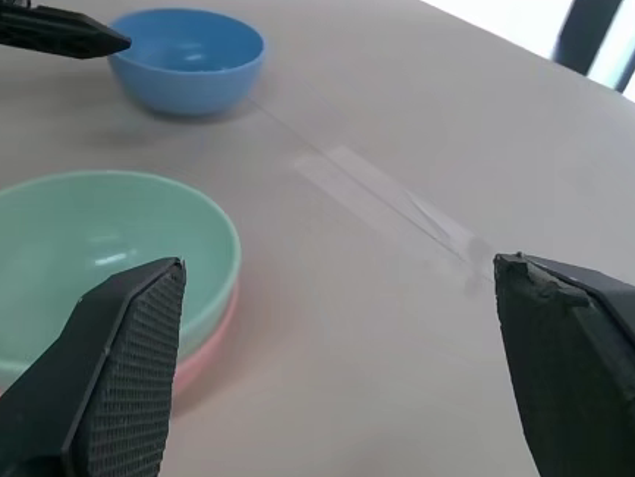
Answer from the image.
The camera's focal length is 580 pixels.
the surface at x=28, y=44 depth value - 34.5 centimetres.
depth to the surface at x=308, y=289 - 34.1 centimetres.
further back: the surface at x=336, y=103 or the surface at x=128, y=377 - The surface at x=336, y=103.
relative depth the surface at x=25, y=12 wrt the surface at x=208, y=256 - 5.0 centimetres.
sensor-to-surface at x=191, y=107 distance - 43.4 centimetres.
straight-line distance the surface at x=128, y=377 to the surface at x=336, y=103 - 47.6 centimetres.
